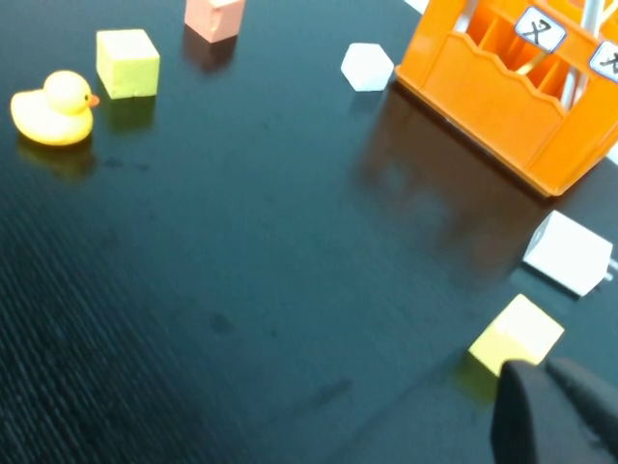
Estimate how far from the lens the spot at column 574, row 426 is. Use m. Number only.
0.089

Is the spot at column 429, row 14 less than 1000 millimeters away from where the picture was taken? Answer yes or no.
yes

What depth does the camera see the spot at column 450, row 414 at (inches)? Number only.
13.6

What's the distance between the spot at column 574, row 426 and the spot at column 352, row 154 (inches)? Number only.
15.4

